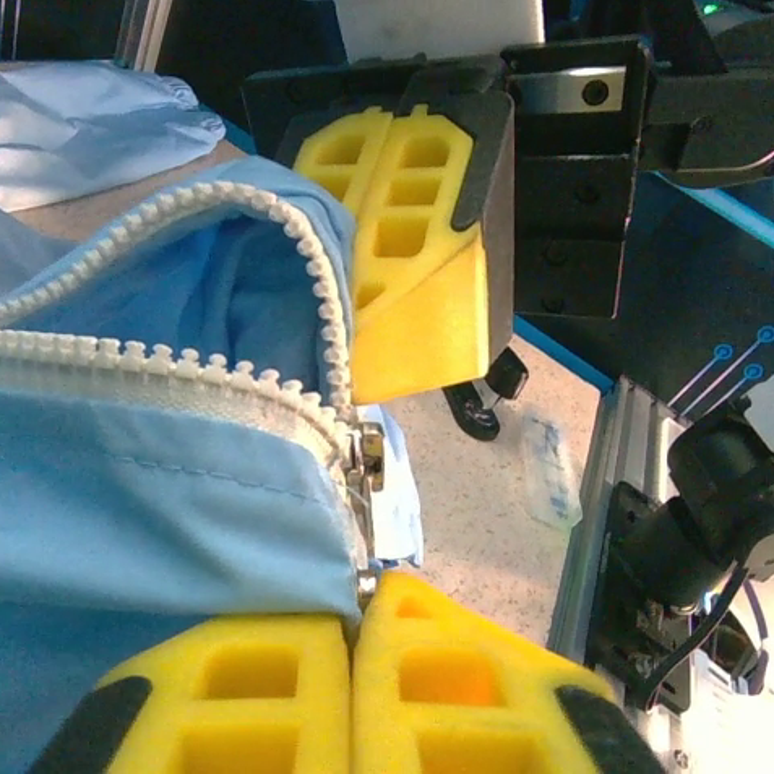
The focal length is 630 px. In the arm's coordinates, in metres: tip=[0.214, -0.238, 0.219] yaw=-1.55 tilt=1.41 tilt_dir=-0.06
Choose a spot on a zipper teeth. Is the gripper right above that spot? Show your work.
Zipper teeth: pixel (171, 206)
Where the gripper would land: (350, 615)
Offset right in the picture: about -0.043 m
Offset up in the picture: about 0.030 m
Picture right, in the arm's axes = (cos(yaw), sin(yaw)) = (cos(-1.55), sin(-1.55)) = (0.021, -1.000)
Picture up, in the arm's axes = (-sin(yaw), cos(yaw)) = (1.000, 0.021)
Move = offset right * picture right + offset up * picture up = -0.043 * (0.021, -1.000) + 0.030 * (1.000, 0.021) = (0.029, 0.044) m
Goal = tip + move = (0.214, -0.238) + (0.029, 0.044) = (0.243, -0.194) m
Distance to move = sqrt(0.029^2 + 0.044^2) = 0.053 m
Lined up (within 0.02 m)? 0.053 >= 0.02, so no
